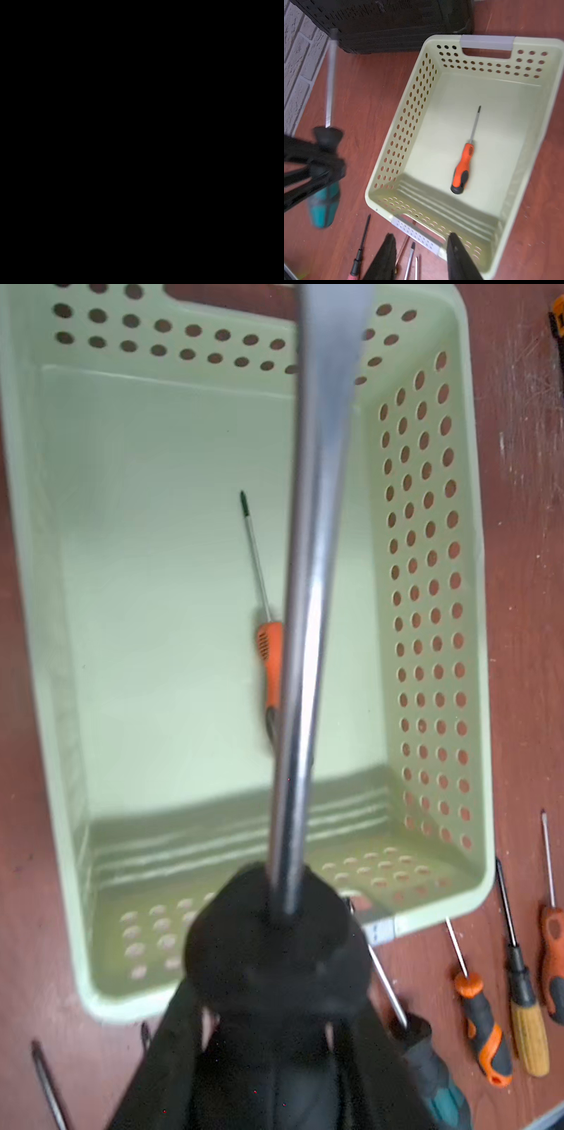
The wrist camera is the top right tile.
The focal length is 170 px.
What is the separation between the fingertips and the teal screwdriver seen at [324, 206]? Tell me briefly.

roughly 4.7 in

